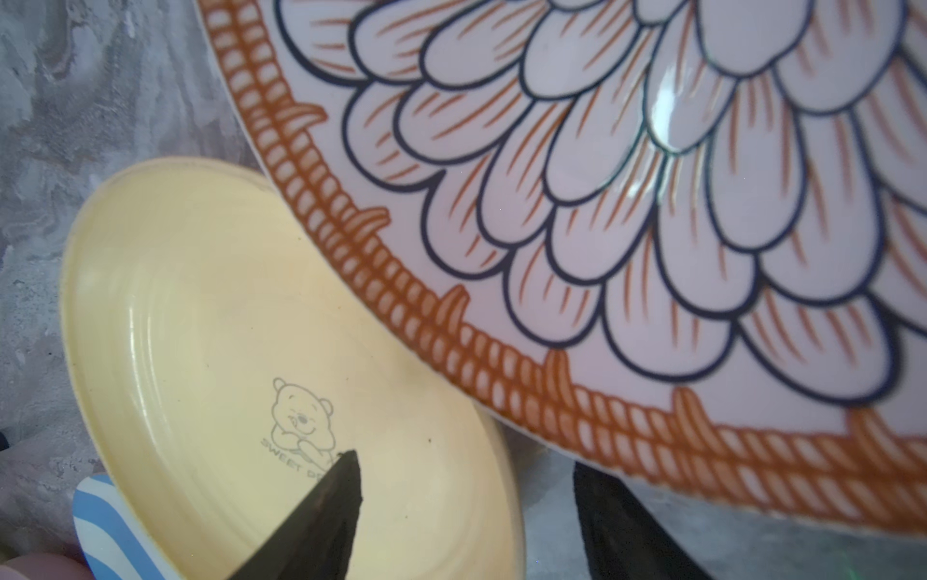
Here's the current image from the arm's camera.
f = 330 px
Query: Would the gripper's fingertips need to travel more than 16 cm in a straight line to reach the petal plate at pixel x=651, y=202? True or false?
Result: False
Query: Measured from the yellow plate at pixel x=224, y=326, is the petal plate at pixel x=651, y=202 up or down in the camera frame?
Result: Up
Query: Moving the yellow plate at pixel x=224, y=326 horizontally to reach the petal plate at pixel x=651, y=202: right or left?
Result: Right
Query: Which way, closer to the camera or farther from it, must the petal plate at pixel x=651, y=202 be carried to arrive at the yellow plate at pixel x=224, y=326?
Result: Farther
